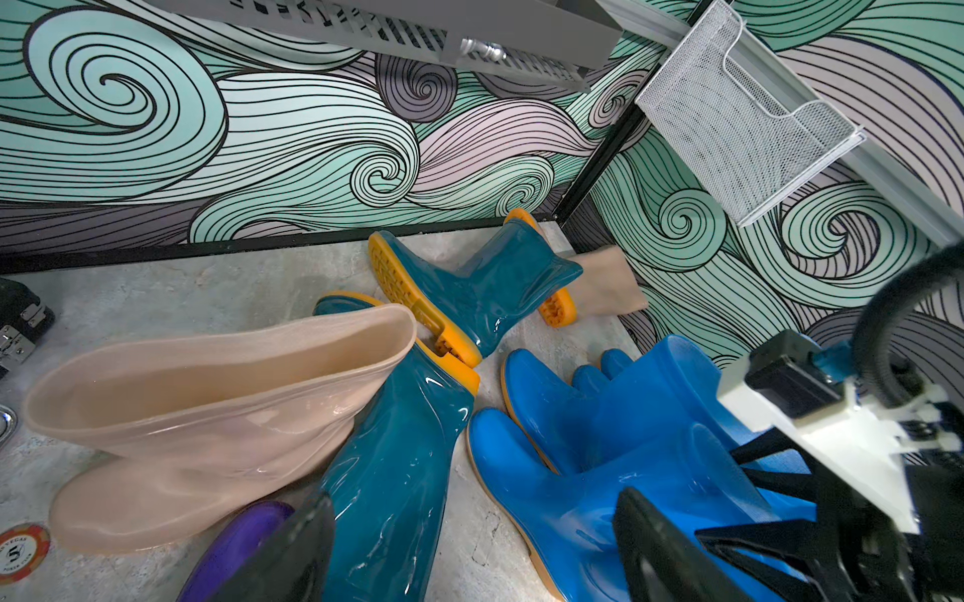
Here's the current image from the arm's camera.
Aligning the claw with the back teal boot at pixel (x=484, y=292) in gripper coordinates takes 0.6 inches right and 5.2 inches down.
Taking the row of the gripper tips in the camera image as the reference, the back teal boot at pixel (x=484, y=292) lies above it.
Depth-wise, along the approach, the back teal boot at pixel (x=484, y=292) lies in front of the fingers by 16.6 inches.
